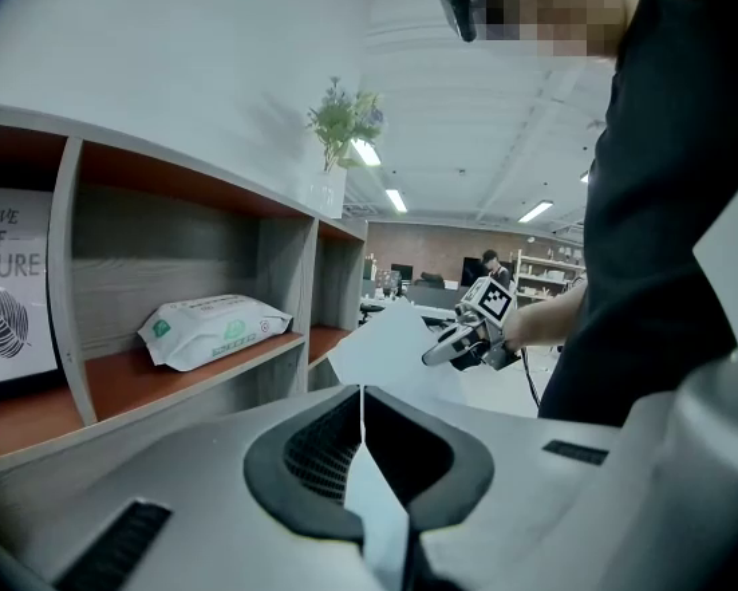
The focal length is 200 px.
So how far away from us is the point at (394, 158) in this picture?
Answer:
I'd estimate 2615 millimeters.
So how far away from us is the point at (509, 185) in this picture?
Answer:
I'd estimate 2690 millimeters.
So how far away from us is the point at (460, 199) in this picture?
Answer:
I'd estimate 3569 millimeters.
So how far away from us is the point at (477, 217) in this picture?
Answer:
I'd estimate 3793 millimeters.
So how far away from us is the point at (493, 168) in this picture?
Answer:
I'd estimate 2351 millimeters.
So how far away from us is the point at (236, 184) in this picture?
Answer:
I'd estimate 170 millimeters.
